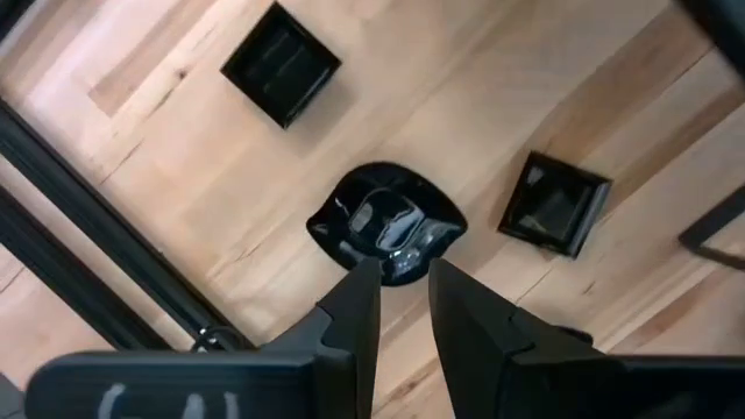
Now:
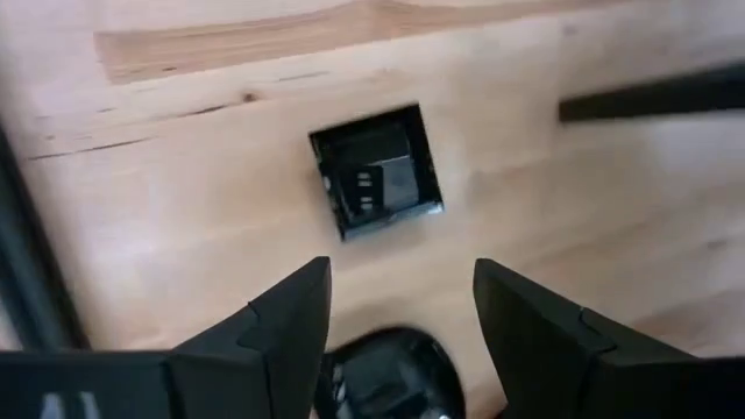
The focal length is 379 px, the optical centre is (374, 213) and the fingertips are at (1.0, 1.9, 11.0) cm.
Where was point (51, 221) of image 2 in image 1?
[129, 215]
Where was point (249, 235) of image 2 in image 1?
[232, 169]
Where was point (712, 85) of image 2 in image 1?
out of view
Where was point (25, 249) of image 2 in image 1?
[124, 234]
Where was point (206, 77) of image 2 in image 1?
[152, 79]
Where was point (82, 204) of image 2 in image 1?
[137, 198]
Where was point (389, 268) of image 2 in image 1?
[340, 134]
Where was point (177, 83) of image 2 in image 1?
[140, 93]
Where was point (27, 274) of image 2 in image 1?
[131, 249]
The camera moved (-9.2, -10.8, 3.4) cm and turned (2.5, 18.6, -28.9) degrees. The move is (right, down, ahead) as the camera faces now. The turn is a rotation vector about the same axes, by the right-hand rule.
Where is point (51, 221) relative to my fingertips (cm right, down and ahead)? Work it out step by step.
Match in image 1: (129, 215)
Lens distortion: small
Corrected for the turn = (129, 215) rotated by (-2.5, -18.6, 28.9) degrees = (-53, 40)
Shift in y = 40 - 221 = -181 px
Pixels from centre = 40 - 213 = -173 px
Depth = (focal length * move down - pixels from centre * move ahead) / shift = (379 * (-10.8) - (-173) * 3.4) / (-181) = (-4093.2 - (-588.2)) / (-181) = -3505 / (-181) = 19.4 cm
Right of the camera ~ -16.8 cm
Down from the camera ~ 0.5 cm
Offset = (right, down, depth) - fingertips = (-16.8, 0.5, 19.4) - (1.0, 1.9, 11.0) = (-17.8, -1.4, 8.4) cm
If I closed now, would that point be between the fingertips? no
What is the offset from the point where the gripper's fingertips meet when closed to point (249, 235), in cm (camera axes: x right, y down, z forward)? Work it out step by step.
Match in image 1: (232, 169)
Lens distortion: small
Corrected for the turn = (232, 169) rotated by (-2.5, -18.6, 28.9) degrees = (120, 70)
Shift in y = 70 - 235 = -165 px
Pixels from centre = 70 - 213 = -143 px
Depth = (focal length * move down - pixels from centre * move ahead) / shift = (379 * (-10.8) - (-143) * 3.4) / (-165) = (-4093.2 - (-486.2)) / (-165) = -3607 / (-165) = 21.9 cm
Right of the camera = (x - centre x) * depth / focal length = (249 - 374) * 21.9 / 379 = -7.2 cm
Down from the camera = (y - centre y) * depth / focal length = (235 - 213) * 21.9 / 379 = 1.3 cm
Offset = (right, down, depth) - fingertips = (-7.2, 1.3, 21.9) - (1.0, 1.9, 11.0) = (-8.2, -0.6, 10.9) cm
If I closed now, would that point be between the fingertips? no
